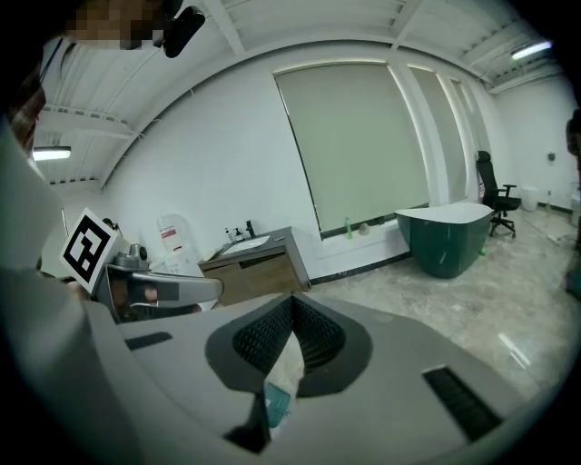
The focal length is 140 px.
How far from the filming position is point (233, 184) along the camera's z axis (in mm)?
1340

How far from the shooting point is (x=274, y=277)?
0.996 meters

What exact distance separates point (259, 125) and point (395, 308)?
2105 millimetres

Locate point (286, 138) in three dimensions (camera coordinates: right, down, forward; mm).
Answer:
(-67, -887, 1200)

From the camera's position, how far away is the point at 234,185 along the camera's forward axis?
4.398 ft

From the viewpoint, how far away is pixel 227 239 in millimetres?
1492

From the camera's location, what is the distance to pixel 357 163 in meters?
1.335

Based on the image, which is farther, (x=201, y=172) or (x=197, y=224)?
(x=197, y=224)

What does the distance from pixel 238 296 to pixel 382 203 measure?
5.899ft

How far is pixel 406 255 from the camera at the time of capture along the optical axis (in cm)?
139.1

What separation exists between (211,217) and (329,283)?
1571 millimetres

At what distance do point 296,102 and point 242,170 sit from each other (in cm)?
97.6

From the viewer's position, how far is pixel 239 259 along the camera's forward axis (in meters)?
0.997

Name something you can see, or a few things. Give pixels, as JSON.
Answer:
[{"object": "teal pan", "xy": [275, 400]}]

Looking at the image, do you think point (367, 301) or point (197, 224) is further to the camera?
point (197, 224)

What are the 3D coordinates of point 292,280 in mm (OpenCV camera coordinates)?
(-4, 388, 1009)

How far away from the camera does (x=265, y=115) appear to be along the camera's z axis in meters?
1.150

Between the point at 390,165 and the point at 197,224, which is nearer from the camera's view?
the point at 390,165
